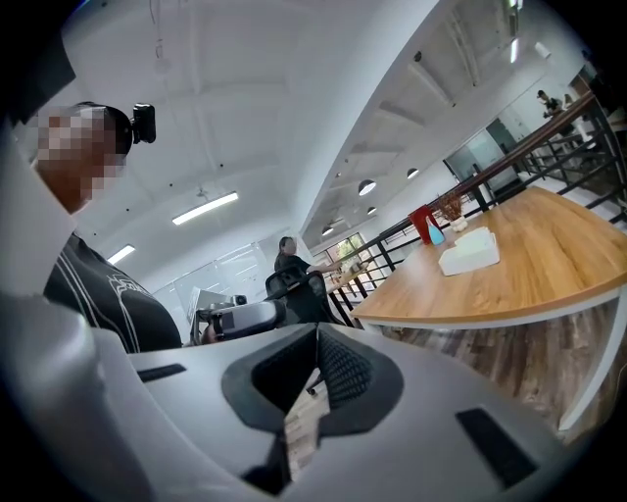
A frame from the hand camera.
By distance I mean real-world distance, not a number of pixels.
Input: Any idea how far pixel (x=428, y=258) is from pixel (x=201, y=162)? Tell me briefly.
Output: Straight-line distance, pixel (x=428, y=258) to pixel (x=201, y=162): 3.57 metres.
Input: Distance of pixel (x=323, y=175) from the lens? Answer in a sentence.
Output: The range from the camera to pixel (x=323, y=175) is 2.15 metres.
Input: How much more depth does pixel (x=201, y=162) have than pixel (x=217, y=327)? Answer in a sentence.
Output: Along the optical axis, pixel (x=201, y=162) is offset behind pixel (x=217, y=327) by 1.95 metres.
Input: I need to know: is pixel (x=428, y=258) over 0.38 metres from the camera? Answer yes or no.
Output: yes
